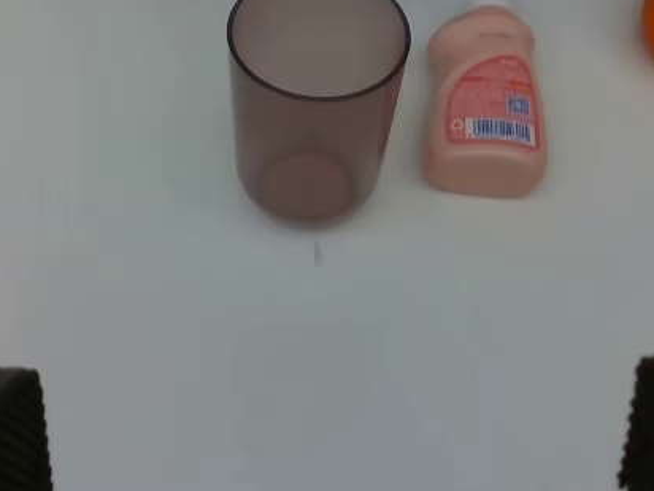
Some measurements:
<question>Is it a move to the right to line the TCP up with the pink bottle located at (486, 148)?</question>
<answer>Yes</answer>
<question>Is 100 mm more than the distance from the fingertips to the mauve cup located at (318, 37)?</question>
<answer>No</answer>
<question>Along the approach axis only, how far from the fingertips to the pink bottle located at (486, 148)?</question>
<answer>28.0 cm</answer>
